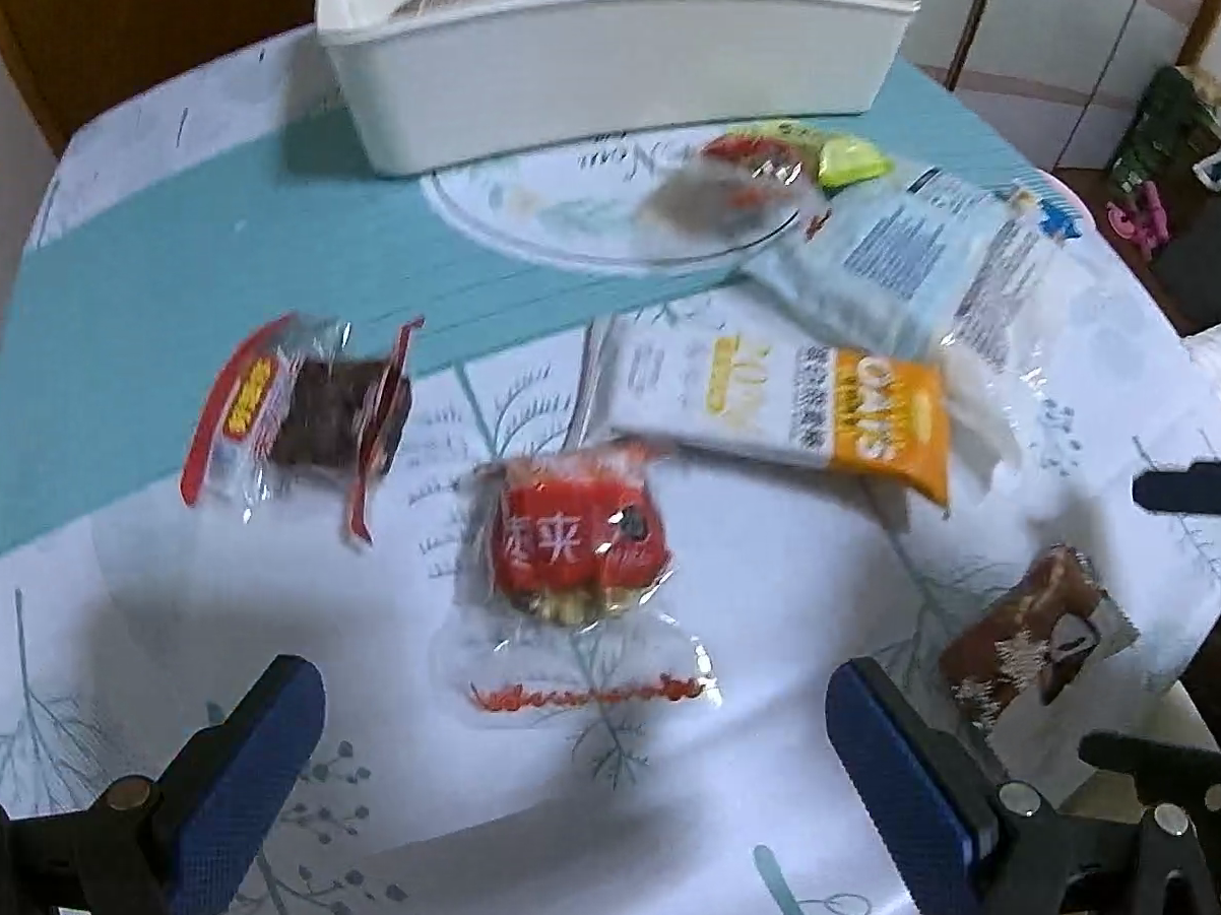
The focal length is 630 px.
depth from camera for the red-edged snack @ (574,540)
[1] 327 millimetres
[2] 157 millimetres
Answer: [2]
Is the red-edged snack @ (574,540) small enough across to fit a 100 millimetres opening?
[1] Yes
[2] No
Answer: [1]
